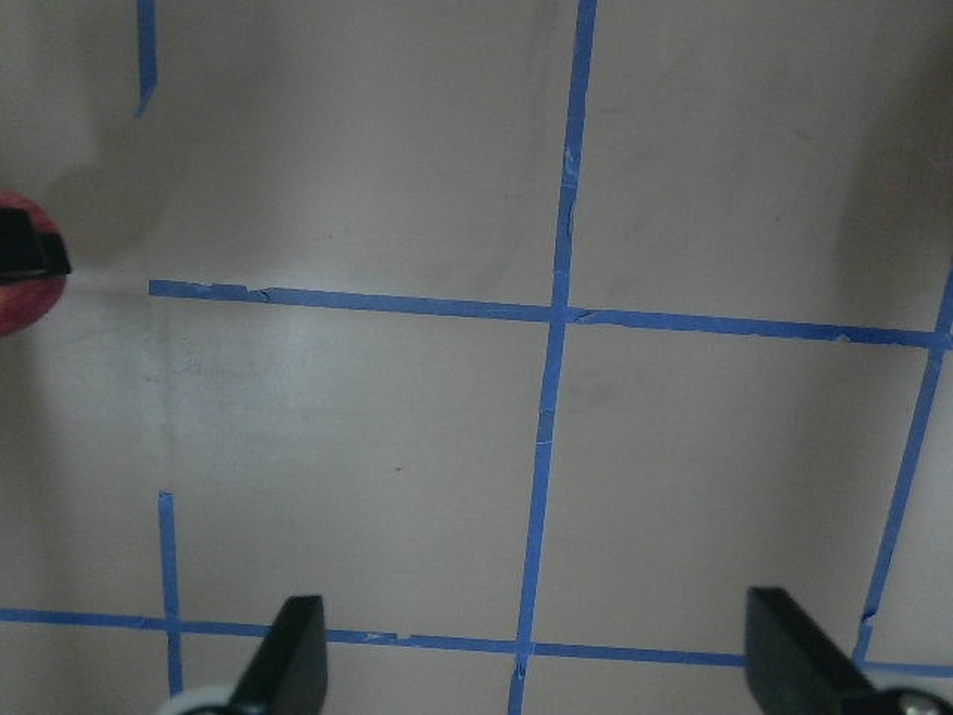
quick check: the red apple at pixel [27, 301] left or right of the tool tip I'm going with left.
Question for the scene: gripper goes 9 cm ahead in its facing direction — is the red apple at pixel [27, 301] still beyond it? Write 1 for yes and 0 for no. 1
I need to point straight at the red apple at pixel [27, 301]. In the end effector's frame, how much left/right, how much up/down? Move the gripper 22.9 cm to the left and 6.5 cm up.
